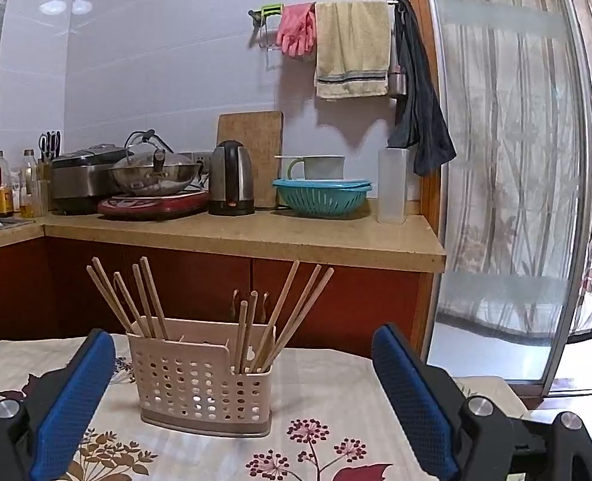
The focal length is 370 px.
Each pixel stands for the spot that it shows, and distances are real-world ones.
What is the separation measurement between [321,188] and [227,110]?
22.57 inches

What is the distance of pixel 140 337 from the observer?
400 millimetres

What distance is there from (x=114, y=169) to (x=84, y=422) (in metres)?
1.107

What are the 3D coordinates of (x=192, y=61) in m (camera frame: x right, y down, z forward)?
(-0.398, -0.728, 1.299)

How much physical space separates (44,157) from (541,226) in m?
2.062

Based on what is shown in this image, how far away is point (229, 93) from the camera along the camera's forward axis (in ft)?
4.224

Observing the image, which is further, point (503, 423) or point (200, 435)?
point (200, 435)

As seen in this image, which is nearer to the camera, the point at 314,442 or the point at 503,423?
the point at 503,423

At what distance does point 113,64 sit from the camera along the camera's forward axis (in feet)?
4.569

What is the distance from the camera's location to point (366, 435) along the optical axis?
1.432 ft

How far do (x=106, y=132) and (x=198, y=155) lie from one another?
0.541 m

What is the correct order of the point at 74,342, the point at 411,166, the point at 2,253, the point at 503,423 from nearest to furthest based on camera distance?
the point at 503,423 < the point at 74,342 < the point at 2,253 < the point at 411,166

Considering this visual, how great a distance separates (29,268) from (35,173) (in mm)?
415

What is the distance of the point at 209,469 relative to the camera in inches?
14.24

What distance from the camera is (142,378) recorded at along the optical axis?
0.417 metres

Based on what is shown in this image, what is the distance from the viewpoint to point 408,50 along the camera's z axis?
101.7cm

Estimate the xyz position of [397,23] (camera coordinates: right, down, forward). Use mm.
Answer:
(362, -707, 1020)

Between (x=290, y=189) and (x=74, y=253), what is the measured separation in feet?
2.203

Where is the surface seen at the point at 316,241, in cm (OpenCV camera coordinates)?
(4.3, 0.2, 75.6)

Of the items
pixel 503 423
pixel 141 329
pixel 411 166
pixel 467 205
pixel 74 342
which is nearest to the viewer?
pixel 503 423

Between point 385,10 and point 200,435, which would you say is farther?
point 385,10

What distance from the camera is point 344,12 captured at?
1.031 m

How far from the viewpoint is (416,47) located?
100.4 cm
